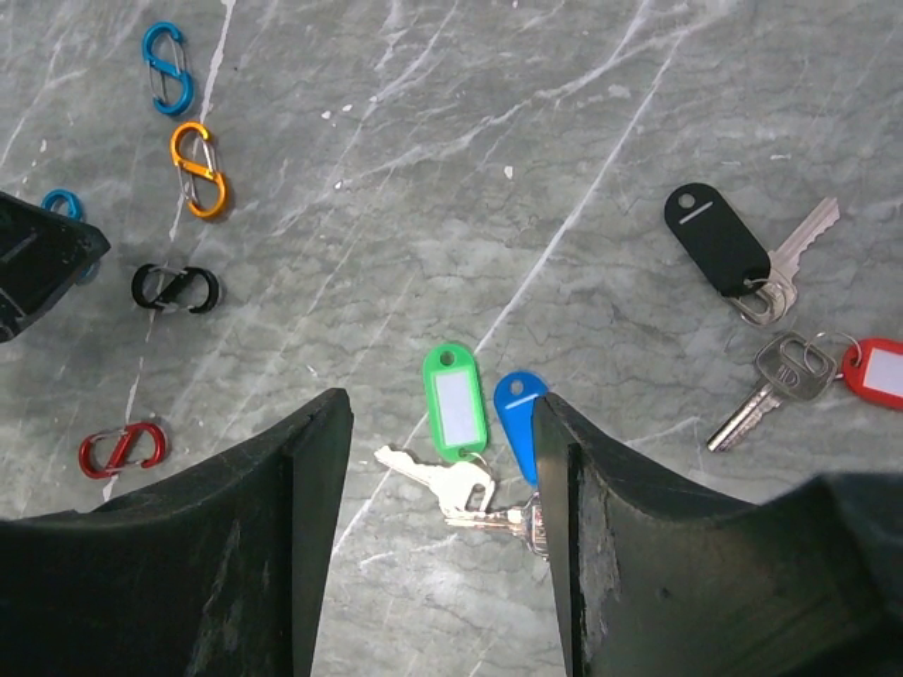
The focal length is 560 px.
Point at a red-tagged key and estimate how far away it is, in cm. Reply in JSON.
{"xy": [872, 374], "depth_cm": 19.0}
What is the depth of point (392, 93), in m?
0.25
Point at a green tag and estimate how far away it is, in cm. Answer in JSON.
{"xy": [449, 367], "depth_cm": 23.1}
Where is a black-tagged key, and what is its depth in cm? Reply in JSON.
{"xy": [728, 254], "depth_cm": 20.6}
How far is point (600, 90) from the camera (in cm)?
22.7
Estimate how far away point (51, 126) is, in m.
0.30
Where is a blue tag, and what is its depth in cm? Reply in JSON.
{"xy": [518, 388], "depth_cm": 22.4}
